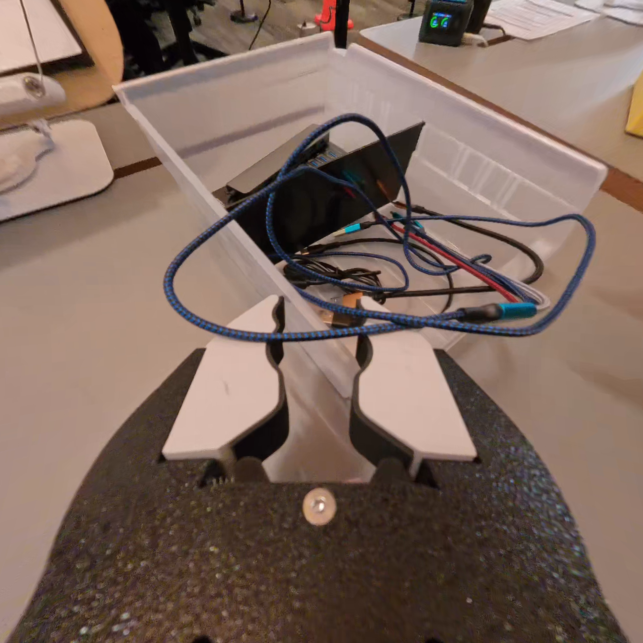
Operator: Judging from the image, how far is pixel (558, 49) from pixel (432, 40)? Answer in millimetres.
Robot: 233
Operator: Judging from the image, how far is pixel (414, 369) from pixel (268, 287)? Answer in millimetres.
Robot: 95
Operator: Judging from the image, how far is pixel (606, 152) from pixel (553, 438)? Answer in millimetres.
Robot: 374
Operator: Between pixel (40, 1) and pixel (606, 152), what's closest to the camera?
Robot: pixel (40, 1)
Operator: pixel (414, 369) or pixel (268, 287) nearer to camera
Robot: pixel (414, 369)
